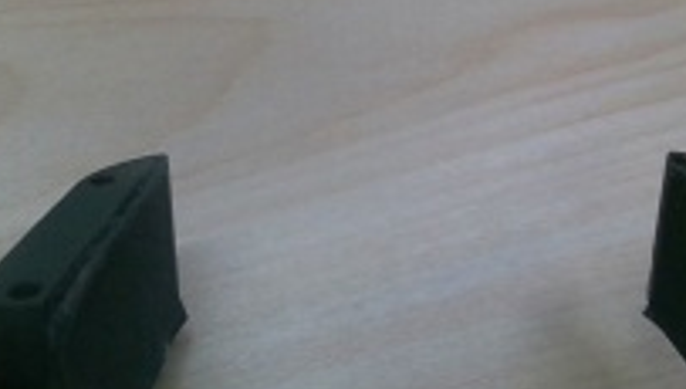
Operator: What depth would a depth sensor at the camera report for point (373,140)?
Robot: 12.7 centimetres.
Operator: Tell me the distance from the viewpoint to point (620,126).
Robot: 13.4 centimetres.
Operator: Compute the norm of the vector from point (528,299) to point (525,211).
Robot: 1.5 centimetres.
